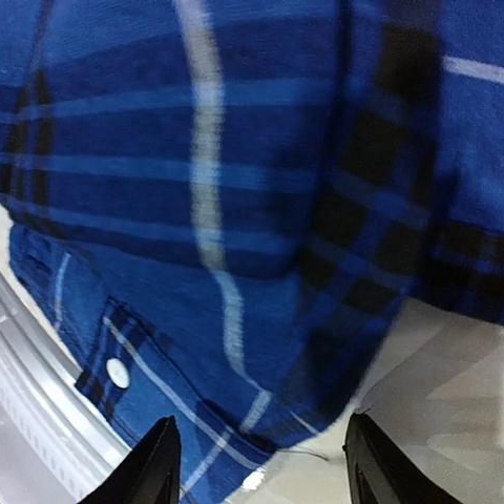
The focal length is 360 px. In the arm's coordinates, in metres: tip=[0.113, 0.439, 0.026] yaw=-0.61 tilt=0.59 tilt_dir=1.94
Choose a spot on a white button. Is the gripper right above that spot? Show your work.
White button: at (118, 372)
Where the gripper would land: (272, 425)
Offset right in the image ~ -0.066 m
Offset up in the image ~ 0.003 m
Image right, in the arm's axes = (cos(yaw), sin(yaw)) = (cos(-0.61), sin(-0.61)) = (0.820, -0.573)
Image up, in the arm's axes = (-sin(yaw), cos(yaw)) = (0.573, 0.820)
Move = offset right * image right + offset up * image up = -0.066 * (0.820, -0.573) + 0.003 * (0.573, 0.820) = (-0.052, 0.040) m
Goal = tip + move = (0.113, 0.439) + (-0.052, 0.040) = (0.061, 0.479) m
Distance to move = sqrt((-0.052)**2 + 0.040**2) = 0.066 m
Lined up (within 0.02 m)? 0.066 >= 0.02, so no
